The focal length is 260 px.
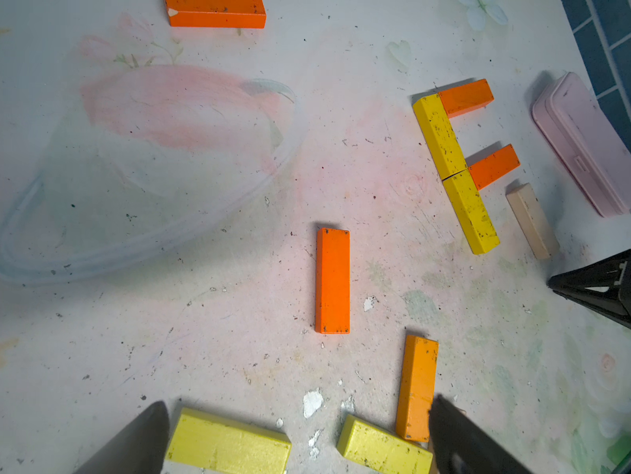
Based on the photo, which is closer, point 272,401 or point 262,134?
point 272,401

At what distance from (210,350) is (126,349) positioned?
60 millimetres

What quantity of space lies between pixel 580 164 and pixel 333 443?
1.543 feet

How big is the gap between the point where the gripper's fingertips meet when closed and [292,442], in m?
0.163

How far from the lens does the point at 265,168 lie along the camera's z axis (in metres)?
0.249

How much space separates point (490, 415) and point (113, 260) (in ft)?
1.289

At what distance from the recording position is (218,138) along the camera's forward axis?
0.238 meters

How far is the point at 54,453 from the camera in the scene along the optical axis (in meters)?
0.161

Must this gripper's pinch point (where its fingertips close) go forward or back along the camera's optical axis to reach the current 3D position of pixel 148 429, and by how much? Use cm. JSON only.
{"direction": "back", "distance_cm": 1.9}

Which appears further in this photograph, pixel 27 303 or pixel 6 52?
pixel 6 52

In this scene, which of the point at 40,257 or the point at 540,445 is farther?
the point at 540,445

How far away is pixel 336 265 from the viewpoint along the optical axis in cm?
24.2

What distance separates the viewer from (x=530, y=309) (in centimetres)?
34.1

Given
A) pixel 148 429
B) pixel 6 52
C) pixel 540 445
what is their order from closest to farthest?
pixel 148 429 → pixel 6 52 → pixel 540 445

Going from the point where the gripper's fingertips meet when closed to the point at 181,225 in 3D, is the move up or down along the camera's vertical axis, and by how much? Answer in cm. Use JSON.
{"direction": "up", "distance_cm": 6.4}

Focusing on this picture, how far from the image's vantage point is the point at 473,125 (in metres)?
0.360

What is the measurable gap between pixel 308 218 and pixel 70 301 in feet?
0.639

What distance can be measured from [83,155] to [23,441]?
191mm

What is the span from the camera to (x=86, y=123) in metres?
0.204

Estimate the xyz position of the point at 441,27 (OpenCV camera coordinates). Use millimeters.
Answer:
(162, -252, 368)

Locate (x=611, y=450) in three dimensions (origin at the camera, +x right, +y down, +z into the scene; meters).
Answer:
(0.380, 0.257, 0.353)

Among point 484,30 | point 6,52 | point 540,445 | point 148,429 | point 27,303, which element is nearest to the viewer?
point 148,429

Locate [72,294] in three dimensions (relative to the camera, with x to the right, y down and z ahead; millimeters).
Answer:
(-177, 39, 180)

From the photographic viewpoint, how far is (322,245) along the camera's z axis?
241mm

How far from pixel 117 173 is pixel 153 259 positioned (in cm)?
7.1

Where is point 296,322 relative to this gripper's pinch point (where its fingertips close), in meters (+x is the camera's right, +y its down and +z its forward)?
(-0.012, 0.017, 0.141)

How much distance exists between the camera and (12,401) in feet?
0.520
